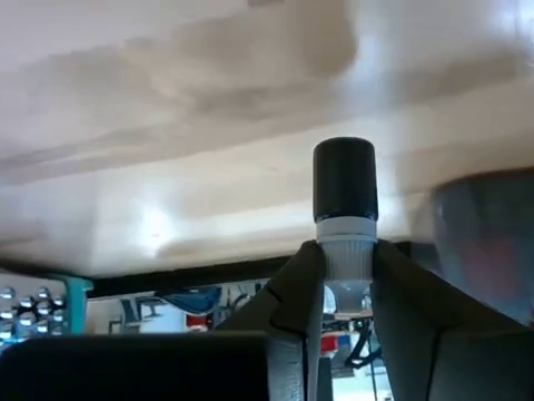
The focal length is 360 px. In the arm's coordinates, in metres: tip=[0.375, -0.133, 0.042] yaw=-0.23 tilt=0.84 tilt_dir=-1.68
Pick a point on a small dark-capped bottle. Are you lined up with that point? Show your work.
Small dark-capped bottle: at (344, 199)
Going straight down, the gripper lands at: (330, 117)
Offset right in the picture ≈ -0.003 m
Offset up in the picture ≈ 0.018 m, after correcting for the viewing angle (in raw pixels, the point is below the landing spot)
Picture right, in the arm's axes = (cos(yaw), sin(yaw)) = (cos(-0.23), sin(-0.23)) = (0.974, -0.228)
Picture up, in the arm's axes = (-sin(yaw), cos(yaw)) = (0.228, 0.974)
Move = offset right × picture right + offset up × picture up = -0.003 × (0.974, -0.228) + 0.018 × (0.228, 0.974) = (0.001, 0.018) m
Target = tip + move = (0.375, -0.133) + (0.001, 0.018) = (0.376, -0.115) m
Distance to move = √(0.001² + 0.018²) = 0.018 m
Lined up (within 0.02 m)? 0.018 < 0.02, so yes
